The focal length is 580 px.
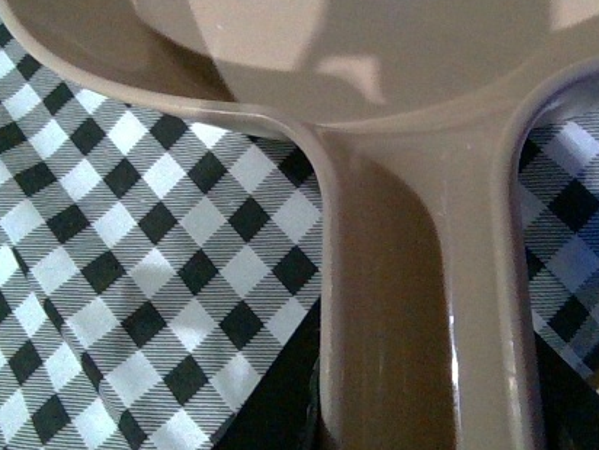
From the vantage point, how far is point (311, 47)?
0.17 metres

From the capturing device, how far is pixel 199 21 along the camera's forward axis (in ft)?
0.59

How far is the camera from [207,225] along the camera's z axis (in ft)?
0.57

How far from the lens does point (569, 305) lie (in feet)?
0.47

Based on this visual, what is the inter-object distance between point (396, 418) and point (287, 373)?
0.02 m

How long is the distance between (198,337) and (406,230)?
0.09m

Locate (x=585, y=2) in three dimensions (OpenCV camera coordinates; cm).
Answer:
(7.6, -5.9, 14.4)

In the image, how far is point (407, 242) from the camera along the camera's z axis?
0.09 m

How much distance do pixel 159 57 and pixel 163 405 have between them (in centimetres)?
9.9

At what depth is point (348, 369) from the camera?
0.08 m

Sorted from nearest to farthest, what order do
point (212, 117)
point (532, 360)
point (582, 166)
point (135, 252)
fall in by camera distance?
1. point (532, 360)
2. point (212, 117)
3. point (582, 166)
4. point (135, 252)

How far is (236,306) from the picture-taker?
165 millimetres

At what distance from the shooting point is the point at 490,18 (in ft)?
0.50

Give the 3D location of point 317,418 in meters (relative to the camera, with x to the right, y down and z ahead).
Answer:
(0.002, 0.025, 0.076)

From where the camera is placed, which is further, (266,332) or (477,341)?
(266,332)

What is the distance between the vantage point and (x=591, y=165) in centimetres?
14.0

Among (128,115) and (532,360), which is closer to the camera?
(532,360)

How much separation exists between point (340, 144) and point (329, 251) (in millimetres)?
20

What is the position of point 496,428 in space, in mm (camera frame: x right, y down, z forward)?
(25, 26, 73)

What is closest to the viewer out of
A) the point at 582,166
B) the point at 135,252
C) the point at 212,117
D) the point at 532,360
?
the point at 532,360

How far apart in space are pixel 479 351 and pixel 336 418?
21mm

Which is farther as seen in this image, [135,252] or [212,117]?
[135,252]
